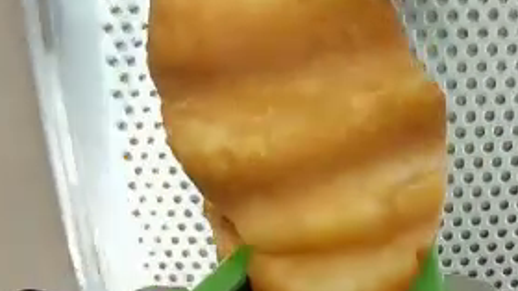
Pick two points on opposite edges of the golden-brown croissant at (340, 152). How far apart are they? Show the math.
Real size ≈ 4.6 cm
Endpoints: (204, 201), (445, 116)
Size in pixels = √((445 - 204)² + (201 - 116)²) = 256 px
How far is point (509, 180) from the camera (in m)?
0.276
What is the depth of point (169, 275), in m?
0.291
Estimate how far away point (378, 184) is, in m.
0.112
